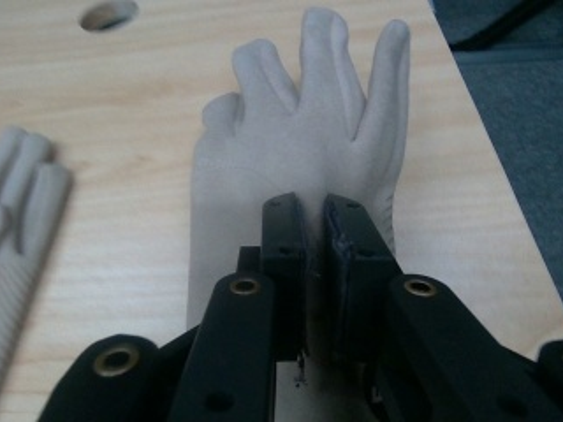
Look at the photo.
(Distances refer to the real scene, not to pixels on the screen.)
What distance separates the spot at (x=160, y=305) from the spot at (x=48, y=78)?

Roughly 209 mm.

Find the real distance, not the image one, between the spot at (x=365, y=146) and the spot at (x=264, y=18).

Roughly 186 mm.

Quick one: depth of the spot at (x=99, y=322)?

Roughly 168 mm.

